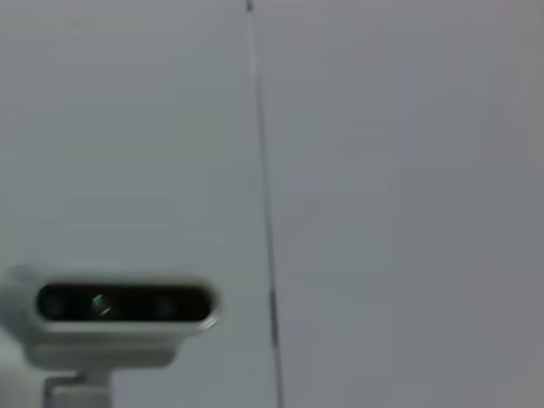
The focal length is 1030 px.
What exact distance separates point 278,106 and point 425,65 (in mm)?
119

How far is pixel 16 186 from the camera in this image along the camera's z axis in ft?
2.618

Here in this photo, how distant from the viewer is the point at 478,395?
0.831 m

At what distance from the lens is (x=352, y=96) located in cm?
82.7

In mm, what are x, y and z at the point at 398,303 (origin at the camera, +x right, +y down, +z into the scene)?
(99, 79, 826)

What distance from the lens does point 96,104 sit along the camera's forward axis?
0.806 metres

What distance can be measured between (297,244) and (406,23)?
19.4 cm

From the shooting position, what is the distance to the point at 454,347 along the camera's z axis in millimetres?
830

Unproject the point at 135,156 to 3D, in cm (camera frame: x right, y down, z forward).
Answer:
(-10.7, -3.8, 80.8)

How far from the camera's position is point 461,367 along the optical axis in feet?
2.723

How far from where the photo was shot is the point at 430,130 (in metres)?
0.832

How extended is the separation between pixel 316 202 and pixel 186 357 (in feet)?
0.525

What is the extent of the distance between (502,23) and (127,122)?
304 mm

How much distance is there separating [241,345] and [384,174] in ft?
0.577

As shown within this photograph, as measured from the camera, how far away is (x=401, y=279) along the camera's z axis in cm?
82.6

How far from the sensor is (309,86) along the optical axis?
82.4 cm

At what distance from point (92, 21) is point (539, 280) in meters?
0.406

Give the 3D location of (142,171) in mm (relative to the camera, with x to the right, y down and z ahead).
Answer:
(-102, -26, 808)
